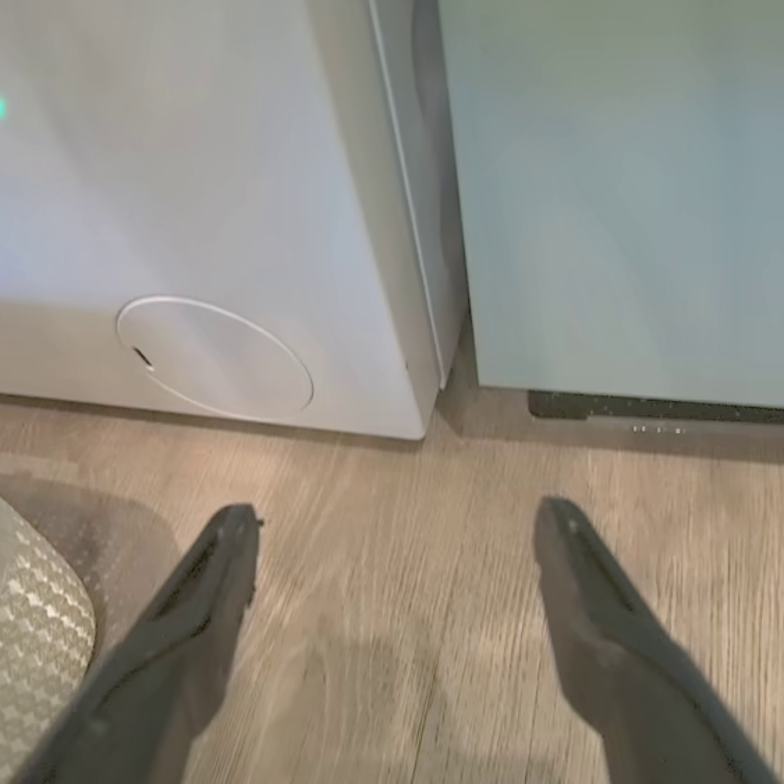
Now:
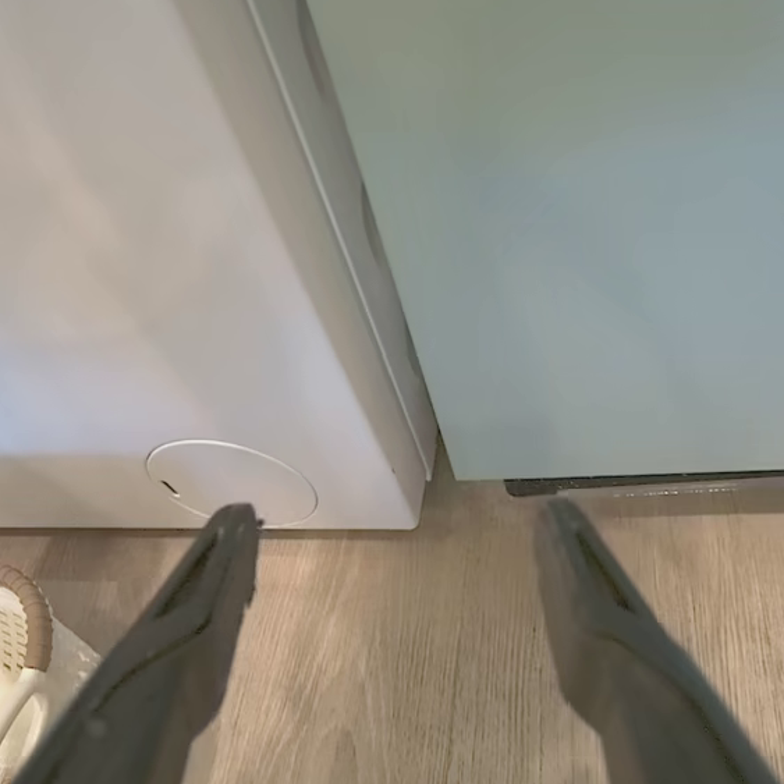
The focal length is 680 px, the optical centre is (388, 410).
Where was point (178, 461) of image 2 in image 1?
[155, 325]
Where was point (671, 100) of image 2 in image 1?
out of view
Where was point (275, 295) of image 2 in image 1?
[290, 99]
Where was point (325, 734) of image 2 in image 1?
[292, 654]
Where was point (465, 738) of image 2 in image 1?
[451, 678]
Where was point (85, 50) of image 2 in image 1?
out of view
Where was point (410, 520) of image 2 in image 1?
[417, 428]
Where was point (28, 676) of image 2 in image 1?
out of view
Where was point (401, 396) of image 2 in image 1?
[429, 275]
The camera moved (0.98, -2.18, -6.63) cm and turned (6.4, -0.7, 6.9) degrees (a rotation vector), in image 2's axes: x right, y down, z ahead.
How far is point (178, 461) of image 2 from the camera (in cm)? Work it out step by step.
In image 1: (155, 325)
Lens distortion: small
With the camera's turn undone = (155, 325) rotated by (-6.4, 0.7, -6.9) degrees = (162, 429)
Shift in y = 429 - 461 = -32 px
Pixels from centre = 429 - 410 = 19 px
Depth = (focal length * move down - pixels from centre * move ahead) / shift = (680 * (-2.18) - 19 * (-6.63)) / (-32) = (-1482.4 - (-125.97)) / (-32) = -1356.43 / (-32) = 42.4 cm
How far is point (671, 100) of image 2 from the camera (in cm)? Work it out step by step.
In image 1: out of view, so can't triangulate
Estimated depth ~ 21.2 cm
